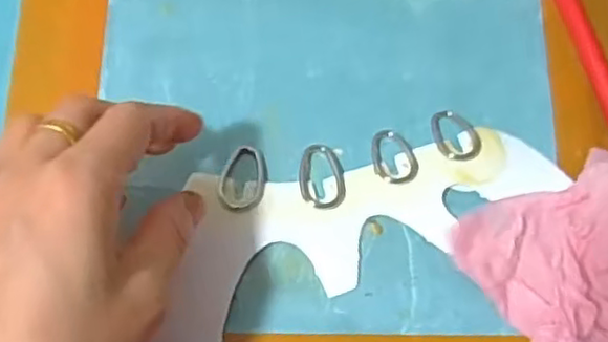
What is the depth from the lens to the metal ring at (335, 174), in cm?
32.9
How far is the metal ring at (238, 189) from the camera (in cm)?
32.6
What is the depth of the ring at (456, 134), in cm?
33.8
